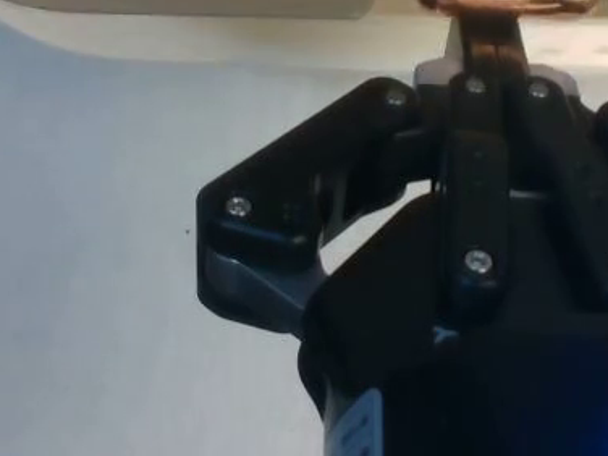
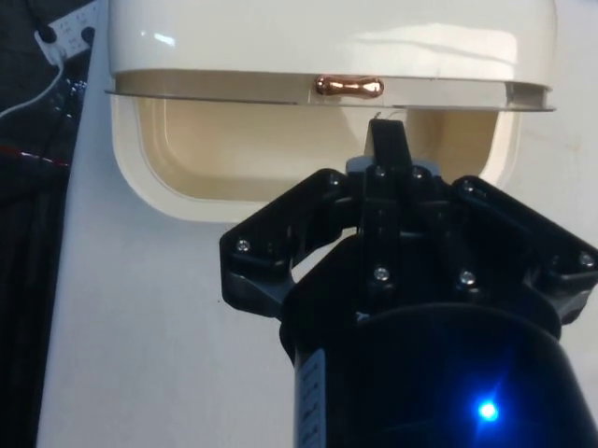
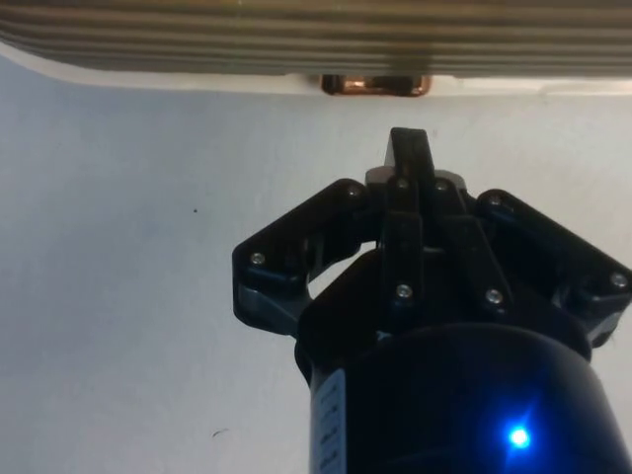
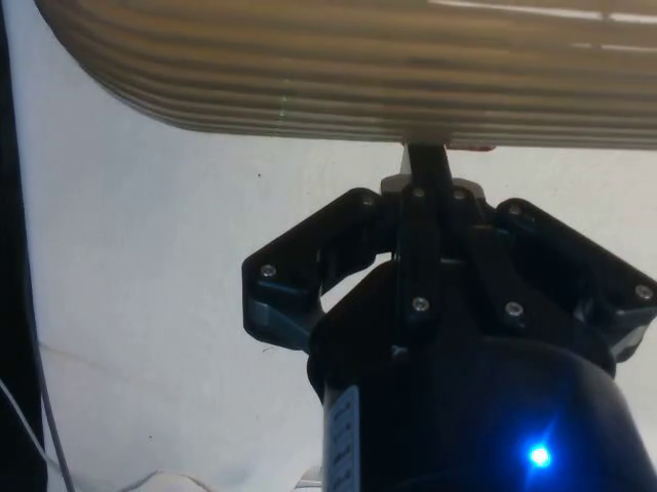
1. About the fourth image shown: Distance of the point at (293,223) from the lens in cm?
54.0 cm
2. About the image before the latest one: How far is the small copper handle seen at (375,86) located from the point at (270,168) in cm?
9.3 cm
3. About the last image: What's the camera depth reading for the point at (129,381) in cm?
68.0 cm
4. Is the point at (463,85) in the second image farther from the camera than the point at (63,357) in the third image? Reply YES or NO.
NO
